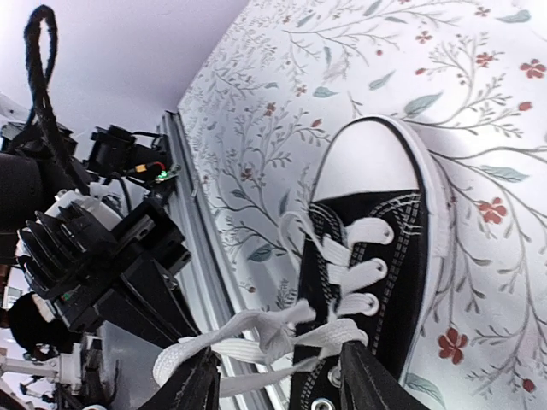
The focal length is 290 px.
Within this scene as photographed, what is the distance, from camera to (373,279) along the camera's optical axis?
11.6 centimetres

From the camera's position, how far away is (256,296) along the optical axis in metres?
0.238

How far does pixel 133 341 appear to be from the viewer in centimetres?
42.1

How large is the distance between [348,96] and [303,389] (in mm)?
213

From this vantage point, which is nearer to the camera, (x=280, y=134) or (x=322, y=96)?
(x=322, y=96)

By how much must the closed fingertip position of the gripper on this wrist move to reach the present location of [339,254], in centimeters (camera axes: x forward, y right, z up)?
(4.2, 3.0, 2.8)

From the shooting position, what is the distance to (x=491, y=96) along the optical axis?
13.6cm

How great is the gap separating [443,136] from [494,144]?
1.35 inches

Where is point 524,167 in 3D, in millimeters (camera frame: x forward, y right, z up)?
(115, 133, 19)

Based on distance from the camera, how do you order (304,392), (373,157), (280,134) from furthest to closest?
(280,134) > (373,157) > (304,392)

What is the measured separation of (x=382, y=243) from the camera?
12.6 cm

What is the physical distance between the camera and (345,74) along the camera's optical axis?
237 mm

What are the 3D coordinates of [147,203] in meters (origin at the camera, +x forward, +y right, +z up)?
(0.171, -0.080, 0.000)

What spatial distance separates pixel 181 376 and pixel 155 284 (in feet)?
0.305

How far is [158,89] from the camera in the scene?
633 mm

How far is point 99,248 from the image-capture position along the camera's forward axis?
95mm

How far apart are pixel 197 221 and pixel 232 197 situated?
7.7 centimetres

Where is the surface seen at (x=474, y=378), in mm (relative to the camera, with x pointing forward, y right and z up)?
(103, 100, -88)

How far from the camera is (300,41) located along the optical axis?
0.310m

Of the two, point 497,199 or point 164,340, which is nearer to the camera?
point 497,199

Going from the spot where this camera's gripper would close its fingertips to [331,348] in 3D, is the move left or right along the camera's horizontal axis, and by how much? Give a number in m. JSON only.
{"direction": "right", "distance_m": 0.022}

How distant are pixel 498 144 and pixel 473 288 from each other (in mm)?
81

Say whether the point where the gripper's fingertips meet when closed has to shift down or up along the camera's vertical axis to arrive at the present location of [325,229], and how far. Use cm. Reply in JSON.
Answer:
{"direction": "up", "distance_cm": 3.8}

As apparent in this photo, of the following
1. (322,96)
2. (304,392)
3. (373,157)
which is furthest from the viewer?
(322,96)

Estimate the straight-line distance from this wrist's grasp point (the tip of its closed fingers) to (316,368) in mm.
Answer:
31

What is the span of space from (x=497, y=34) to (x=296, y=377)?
24.5 cm

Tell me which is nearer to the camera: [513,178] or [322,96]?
[513,178]
